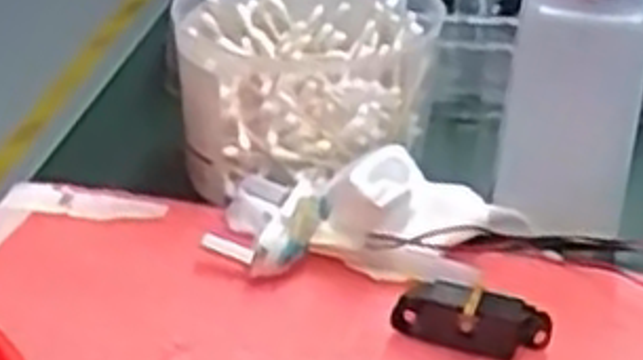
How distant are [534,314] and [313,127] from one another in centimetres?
13.7

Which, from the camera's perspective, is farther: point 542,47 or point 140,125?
point 140,125

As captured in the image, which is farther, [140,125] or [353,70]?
[140,125]

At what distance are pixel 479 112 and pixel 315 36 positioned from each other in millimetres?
107

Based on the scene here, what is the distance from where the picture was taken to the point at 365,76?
0.559 meters

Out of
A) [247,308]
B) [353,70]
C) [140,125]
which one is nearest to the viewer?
[247,308]

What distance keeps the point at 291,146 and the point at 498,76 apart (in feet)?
0.432

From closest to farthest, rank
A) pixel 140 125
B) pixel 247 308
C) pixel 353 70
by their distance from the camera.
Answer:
pixel 247 308 < pixel 353 70 < pixel 140 125

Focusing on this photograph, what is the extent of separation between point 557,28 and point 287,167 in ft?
0.410

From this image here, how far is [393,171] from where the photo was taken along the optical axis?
516 millimetres

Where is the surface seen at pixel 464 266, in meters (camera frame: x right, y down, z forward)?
(0.056, 0.034, 0.505)

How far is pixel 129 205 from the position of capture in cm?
54.8

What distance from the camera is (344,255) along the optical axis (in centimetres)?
51.3

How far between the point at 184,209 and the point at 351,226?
0.257ft

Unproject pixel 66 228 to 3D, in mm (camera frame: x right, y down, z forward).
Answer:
(-106, 20, 536)

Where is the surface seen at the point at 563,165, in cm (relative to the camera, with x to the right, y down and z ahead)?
(10.4, -0.6, 56.3)

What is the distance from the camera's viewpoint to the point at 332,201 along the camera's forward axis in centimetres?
51.3

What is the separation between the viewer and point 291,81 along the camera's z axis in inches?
22.18

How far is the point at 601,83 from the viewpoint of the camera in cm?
52.8

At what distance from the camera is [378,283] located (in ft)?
1.667

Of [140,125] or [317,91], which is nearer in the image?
[317,91]

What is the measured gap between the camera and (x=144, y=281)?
0.509m

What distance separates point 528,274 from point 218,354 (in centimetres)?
13.0
